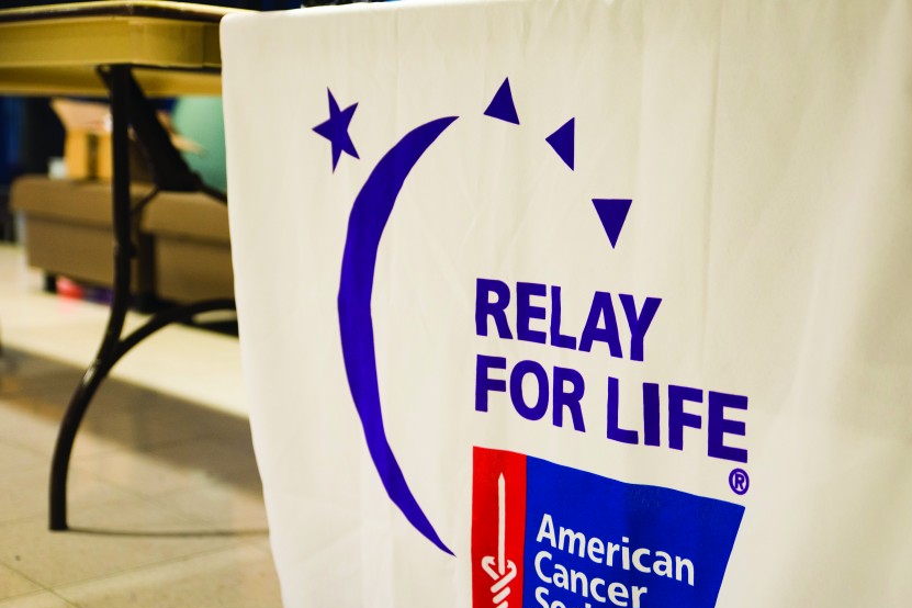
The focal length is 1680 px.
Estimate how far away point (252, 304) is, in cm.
202.5
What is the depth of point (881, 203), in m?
1.541
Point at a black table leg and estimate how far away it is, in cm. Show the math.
Position in the image: (122, 276)
Opposite edges: (63, 529), (128, 68)
Apparent size = √((128 − 63)² + (529 − 68)²) = 466 px
True size ≈ 70.0 cm
Depth = focal length × true size ÷ apparent size = 1680 × 70.0 ÷ 466 = 252.4 cm
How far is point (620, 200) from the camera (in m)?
1.693
